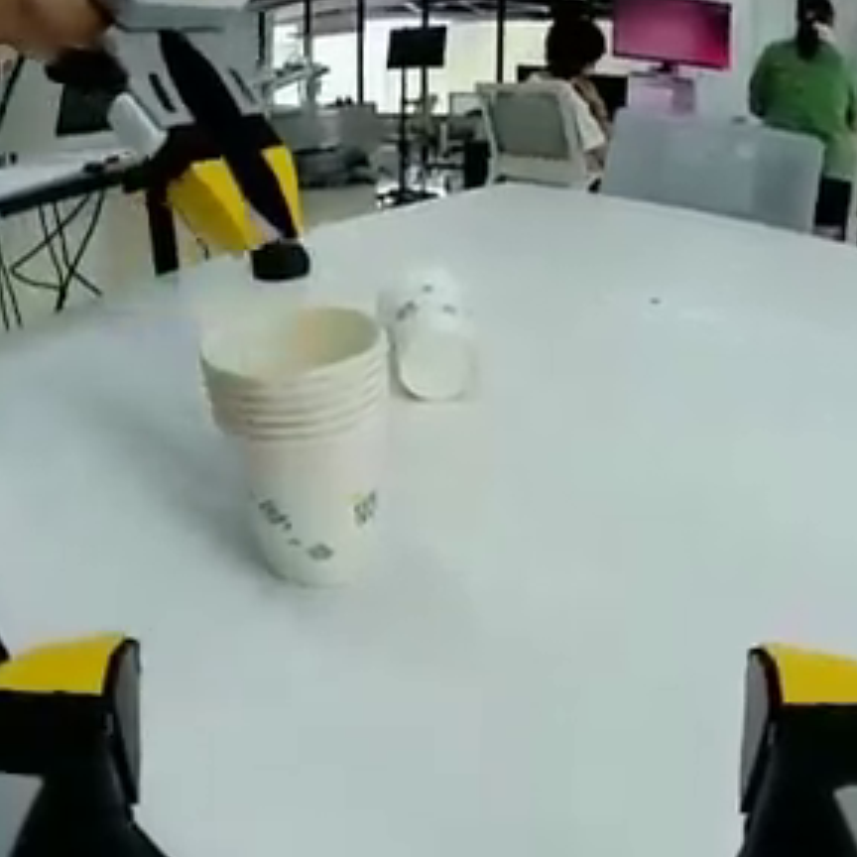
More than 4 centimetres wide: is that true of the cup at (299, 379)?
yep

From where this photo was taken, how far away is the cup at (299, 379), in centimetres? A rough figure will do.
I'd say 21 centimetres.

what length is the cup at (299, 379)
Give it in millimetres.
Looks like 118 millimetres.

